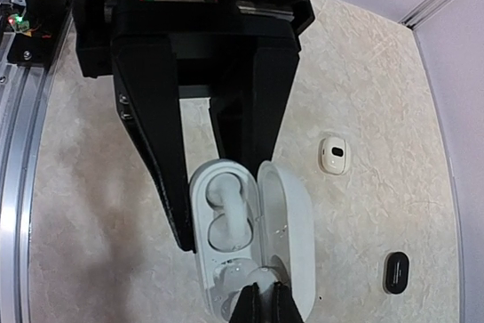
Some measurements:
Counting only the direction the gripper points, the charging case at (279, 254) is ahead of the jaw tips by 1cm.
